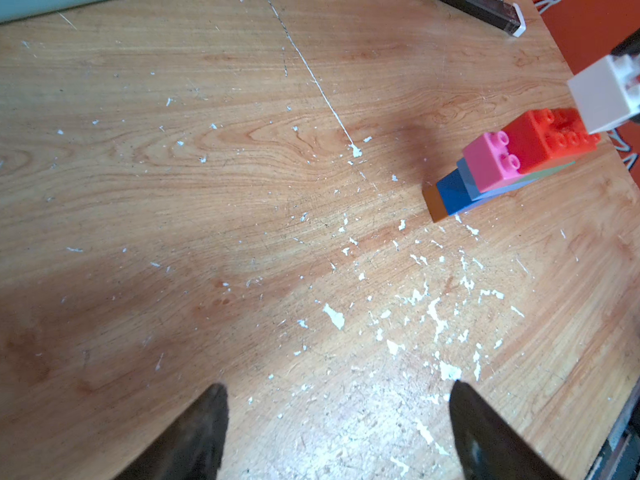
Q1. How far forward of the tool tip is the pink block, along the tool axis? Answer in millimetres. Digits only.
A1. 118

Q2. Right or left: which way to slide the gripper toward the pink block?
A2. right

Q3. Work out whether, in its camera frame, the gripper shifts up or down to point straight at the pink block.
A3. up

